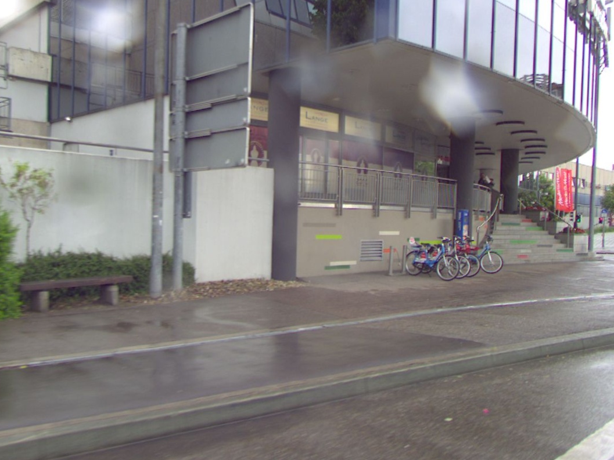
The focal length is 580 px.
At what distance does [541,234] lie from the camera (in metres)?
26.6

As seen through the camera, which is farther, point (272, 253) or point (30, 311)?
point (272, 253)

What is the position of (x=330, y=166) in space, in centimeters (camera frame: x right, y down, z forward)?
(72, -196, 1877)

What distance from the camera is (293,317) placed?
9.16m

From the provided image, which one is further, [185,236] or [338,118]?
[338,118]

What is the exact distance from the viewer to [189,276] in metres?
12.0

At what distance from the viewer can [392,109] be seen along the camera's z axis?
19.6m

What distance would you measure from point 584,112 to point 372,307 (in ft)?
43.7

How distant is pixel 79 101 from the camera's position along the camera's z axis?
22.6 metres

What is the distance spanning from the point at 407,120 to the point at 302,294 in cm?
1214

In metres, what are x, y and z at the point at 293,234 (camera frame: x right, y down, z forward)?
(-0.37, 0.11, 14.06)

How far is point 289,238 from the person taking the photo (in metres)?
14.0

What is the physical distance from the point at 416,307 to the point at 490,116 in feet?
39.3

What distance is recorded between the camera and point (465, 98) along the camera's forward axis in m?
17.9

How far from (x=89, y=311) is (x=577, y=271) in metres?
16.1

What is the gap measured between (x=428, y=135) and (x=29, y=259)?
17.9 m

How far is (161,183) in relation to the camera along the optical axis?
39.5 ft

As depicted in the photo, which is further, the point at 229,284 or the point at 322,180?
the point at 322,180

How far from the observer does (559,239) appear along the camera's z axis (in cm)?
2702

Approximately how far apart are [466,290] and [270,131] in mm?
5753

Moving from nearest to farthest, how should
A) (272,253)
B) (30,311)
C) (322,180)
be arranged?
(30,311), (272,253), (322,180)

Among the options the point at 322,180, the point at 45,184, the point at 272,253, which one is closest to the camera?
the point at 45,184

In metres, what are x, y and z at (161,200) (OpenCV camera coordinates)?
(-3.13, -0.60, 12.07)
